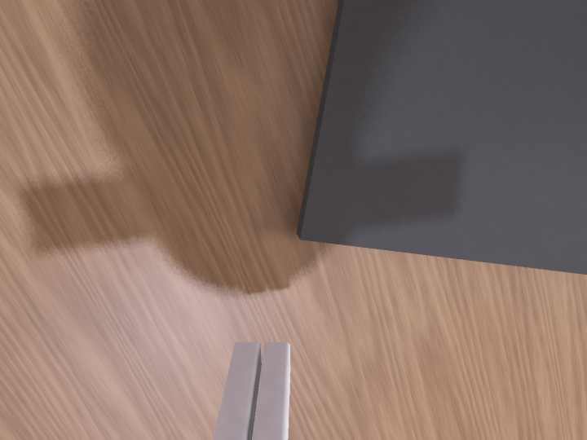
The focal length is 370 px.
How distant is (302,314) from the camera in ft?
0.401

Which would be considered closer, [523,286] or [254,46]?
[254,46]

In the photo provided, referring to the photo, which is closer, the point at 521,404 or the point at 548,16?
the point at 548,16

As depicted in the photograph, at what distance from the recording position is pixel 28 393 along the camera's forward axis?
0.374 ft

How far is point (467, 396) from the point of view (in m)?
0.142

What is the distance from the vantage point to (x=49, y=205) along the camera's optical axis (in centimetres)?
10.1

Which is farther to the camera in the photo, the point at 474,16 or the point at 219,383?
the point at 219,383

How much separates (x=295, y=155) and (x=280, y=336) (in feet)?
0.196

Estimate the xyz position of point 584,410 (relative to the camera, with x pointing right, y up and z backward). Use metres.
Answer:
(0.121, -0.079, -0.154)

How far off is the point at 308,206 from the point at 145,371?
0.074 m

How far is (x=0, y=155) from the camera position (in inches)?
3.80

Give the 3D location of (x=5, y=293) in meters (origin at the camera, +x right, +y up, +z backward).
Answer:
(-0.082, -0.021, -0.105)

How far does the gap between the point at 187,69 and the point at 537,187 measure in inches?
4.35

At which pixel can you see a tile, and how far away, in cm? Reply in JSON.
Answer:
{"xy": [454, 132], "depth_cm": 10.7}

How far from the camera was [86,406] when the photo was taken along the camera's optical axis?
0.387ft

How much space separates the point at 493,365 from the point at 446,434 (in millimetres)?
34

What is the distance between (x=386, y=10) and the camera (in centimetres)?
9.6

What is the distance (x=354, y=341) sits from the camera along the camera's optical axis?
12.8 centimetres
